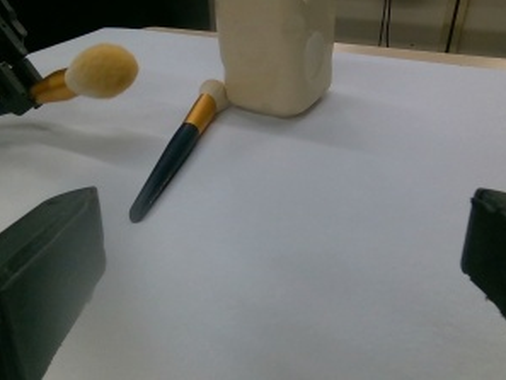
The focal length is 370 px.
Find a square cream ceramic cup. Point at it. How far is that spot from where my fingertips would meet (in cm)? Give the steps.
Where the fingertips would meet: at (277, 196), depth ≈ 11.2 cm
Square cream ceramic cup: at (275, 5), depth ≈ 26.4 cm
Forward = object depth − fingertip depth = 26.4 − 11.2 = 15.2 cm
Right of the fingertips ≈ 1.1 cm
Down from the fingertips ≈ -12.7 cm
Straight-line distance = √(forward² + right² + down²) = √(15.2² + 1.1² + (-12.7)²) = 19.8 cm
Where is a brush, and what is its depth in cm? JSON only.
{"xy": [212, 103], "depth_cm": 32.5}
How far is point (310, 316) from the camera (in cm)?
16.6
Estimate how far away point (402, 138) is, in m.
0.278
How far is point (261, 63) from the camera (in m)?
0.296
